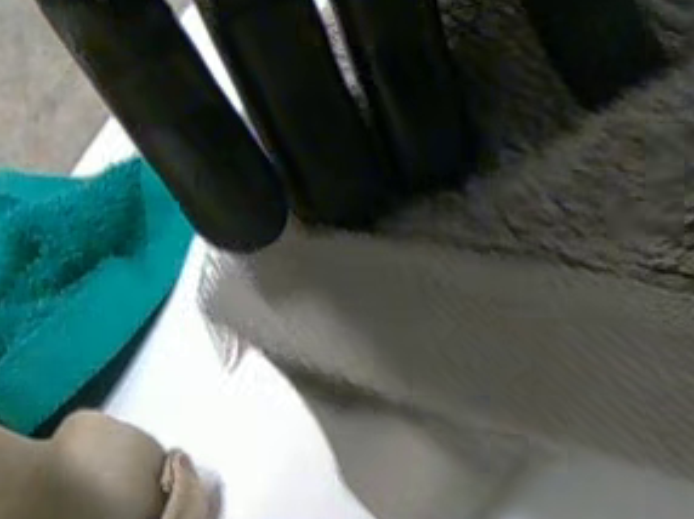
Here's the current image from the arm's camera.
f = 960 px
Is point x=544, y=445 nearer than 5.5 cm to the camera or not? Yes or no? no
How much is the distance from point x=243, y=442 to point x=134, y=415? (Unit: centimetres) 6.2
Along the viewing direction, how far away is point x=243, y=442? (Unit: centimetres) 20.4
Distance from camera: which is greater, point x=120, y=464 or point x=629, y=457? point x=120, y=464
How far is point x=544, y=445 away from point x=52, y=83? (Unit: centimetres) 48.0
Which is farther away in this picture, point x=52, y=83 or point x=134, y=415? point x=52, y=83
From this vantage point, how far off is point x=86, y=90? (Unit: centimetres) 56.2
